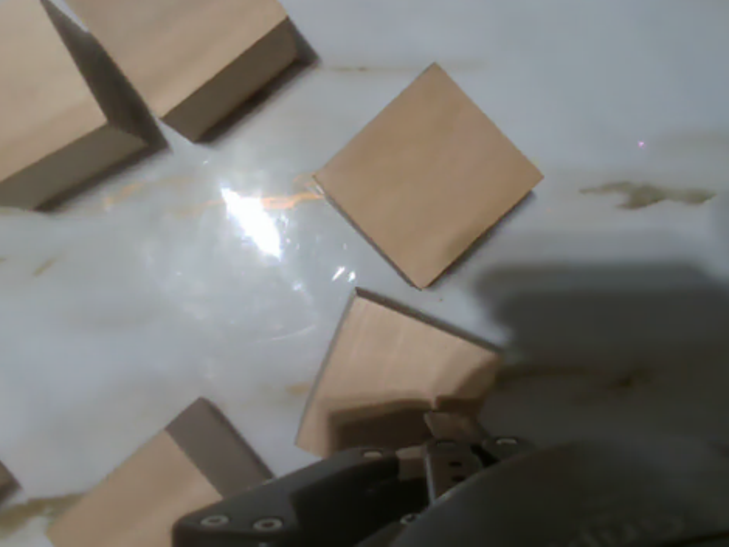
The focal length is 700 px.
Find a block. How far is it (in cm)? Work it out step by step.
Location: (430, 175)
Edges: (366, 236), (489, 120)
Apparent span = sqrt((489 - 366)^2 + (236 - 120)^2) = 169 px
True span ≈ 6.0 cm
Distance = focal length * true span / apparent span = 700 * 6.0 / 169 = 24.9 cm
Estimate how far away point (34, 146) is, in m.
0.256
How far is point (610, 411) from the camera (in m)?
0.310
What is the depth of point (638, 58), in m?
0.305
